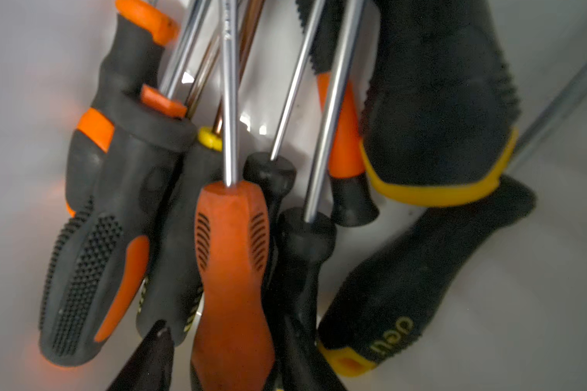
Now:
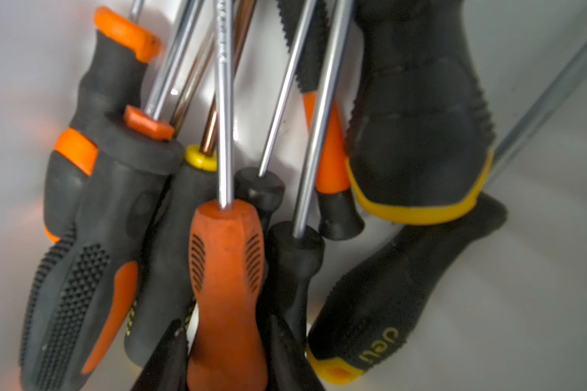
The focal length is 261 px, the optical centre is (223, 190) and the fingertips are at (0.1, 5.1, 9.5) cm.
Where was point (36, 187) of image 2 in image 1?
[58, 165]
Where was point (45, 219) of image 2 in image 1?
[66, 196]
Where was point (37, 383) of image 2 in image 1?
[54, 346]
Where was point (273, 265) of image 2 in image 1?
[282, 250]
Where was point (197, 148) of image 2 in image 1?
[209, 129]
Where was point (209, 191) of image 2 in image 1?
[218, 170]
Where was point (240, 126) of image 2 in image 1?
[252, 115]
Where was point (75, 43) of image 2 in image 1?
[96, 30]
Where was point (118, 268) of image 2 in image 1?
[130, 241]
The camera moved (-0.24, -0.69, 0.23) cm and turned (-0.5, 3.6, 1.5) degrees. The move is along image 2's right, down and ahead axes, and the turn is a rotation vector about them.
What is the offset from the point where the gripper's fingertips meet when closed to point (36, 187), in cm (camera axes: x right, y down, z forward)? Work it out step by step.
In image 1: (58, 165)
Lens distortion: small
Corrected for the turn = (58, 165) rotated by (0.5, -3.6, -1.5) degrees = (33, 166)
Parallax in y = 166 - 187 = -21 px
Pixels from centre = 166 - 190 = -24 px
Depth = (focal length * move down - pixels from centre * move ahead) / parallax = (261 * (-0.69) - (-24) * 0.23) / (-21) = (-180.09 - (-5.52)) / (-21) = -174.57 / (-21) = 8.3 cm
Right of the camera = (x - centre x) * depth / focal length = (36 - 223) * 8.3 / 261 = -5.9 cm
Down from the camera = (y - centre y) * depth / focal length = (187 - 190) * 8.3 / 261 = -0.1 cm
Offset = (right, down, depth) - fingertips = (-5.9, -0.1, 8.3) - (0.1, 5.1, 9.5) = (-6.0, -5.2, -1.2) cm
Between the fingers? no
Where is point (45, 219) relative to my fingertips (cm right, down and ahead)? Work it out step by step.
In image 1: (66, 196)
Lens distortion: small, but non-square pixels can throw off triangulation
Depth ≈ 8.6 cm
Right of the camera = (x - centre x) * depth / focal length = (45 - 223) * 8.6 / 261 = -5.9 cm
Down from the camera = (y - centre y) * depth / focal length = (219 - 190) * 8.6 / 261 = 1.0 cm
Offset = (right, down, depth) - fingertips = (-5.9, 1.0, 8.6) - (0.1, 5.1, 9.5) = (-6.0, -4.1, -0.9) cm
Between the fingers? no
